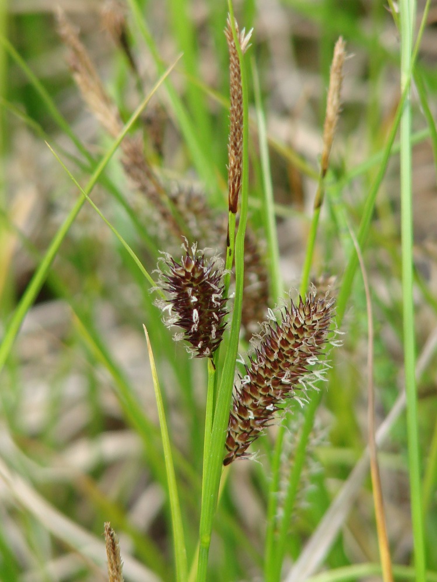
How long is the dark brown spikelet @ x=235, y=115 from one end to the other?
approximately 25 millimeters

